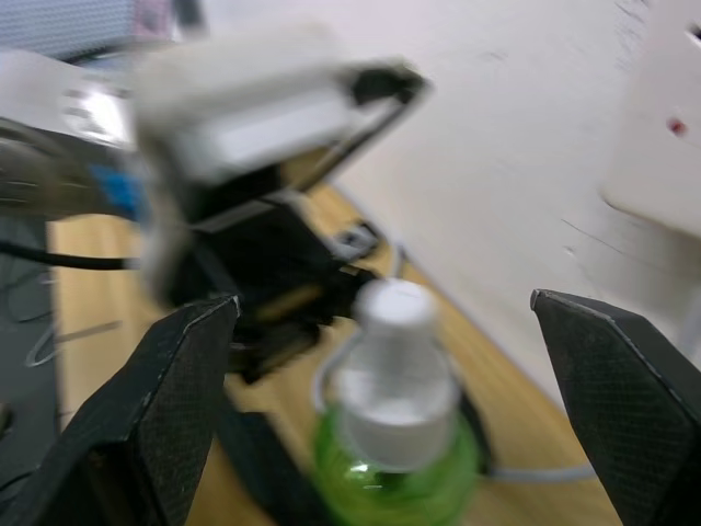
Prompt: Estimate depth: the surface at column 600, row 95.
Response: Roughly 19.9 centimetres

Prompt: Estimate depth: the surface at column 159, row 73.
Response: Roughly 8.4 centimetres

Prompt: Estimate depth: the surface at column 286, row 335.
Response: Roughly 14.5 centimetres

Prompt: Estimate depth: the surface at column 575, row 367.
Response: Roughly 8.4 centimetres

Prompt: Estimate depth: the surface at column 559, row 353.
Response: Roughly 9.1 centimetres

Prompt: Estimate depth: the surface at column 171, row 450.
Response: Roughly 6.6 centimetres

